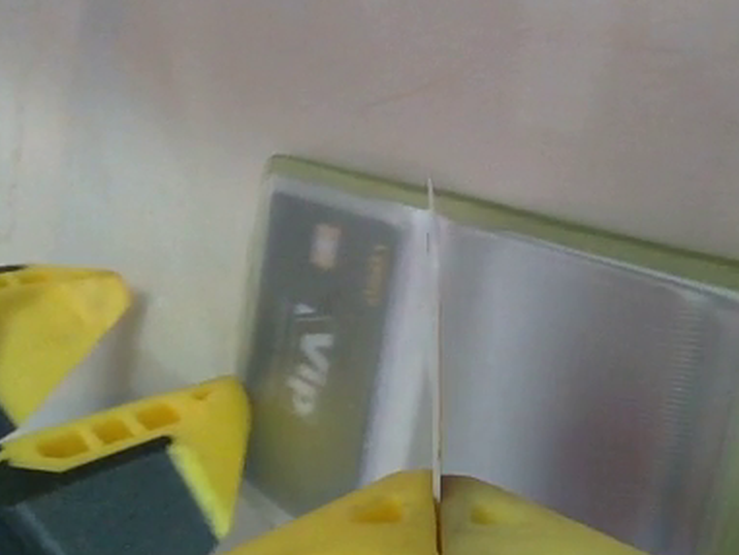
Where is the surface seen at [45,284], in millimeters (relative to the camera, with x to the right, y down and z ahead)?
(-114, 2, 278)

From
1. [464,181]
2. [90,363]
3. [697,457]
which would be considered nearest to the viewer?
[697,457]

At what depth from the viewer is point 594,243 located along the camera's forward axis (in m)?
0.157

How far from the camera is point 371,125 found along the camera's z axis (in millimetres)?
208

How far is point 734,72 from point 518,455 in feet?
0.304

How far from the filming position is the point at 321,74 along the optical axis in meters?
0.224

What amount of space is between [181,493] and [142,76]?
0.175 m

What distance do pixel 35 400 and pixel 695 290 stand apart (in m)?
0.237

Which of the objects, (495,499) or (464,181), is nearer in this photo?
(495,499)

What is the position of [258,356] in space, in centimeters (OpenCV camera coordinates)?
(-3.3, 2.3, 23.4)

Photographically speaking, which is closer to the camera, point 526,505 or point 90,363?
point 526,505

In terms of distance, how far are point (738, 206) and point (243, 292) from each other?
16.0 centimetres

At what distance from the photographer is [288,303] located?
22.0 cm

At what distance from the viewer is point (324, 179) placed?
0.700 ft

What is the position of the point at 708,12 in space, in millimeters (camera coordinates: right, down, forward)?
(65, -51, 139)

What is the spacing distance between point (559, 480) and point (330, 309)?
0.244 ft

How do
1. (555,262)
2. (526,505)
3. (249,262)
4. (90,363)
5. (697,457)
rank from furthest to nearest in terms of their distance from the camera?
(90,363)
(249,262)
(555,262)
(697,457)
(526,505)

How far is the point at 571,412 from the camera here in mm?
162

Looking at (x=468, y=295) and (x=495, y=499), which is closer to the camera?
(x=495, y=499)

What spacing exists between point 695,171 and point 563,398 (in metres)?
0.055

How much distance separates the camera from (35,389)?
0.935 ft

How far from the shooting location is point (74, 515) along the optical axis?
18.1cm

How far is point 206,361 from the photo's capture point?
26.8 cm
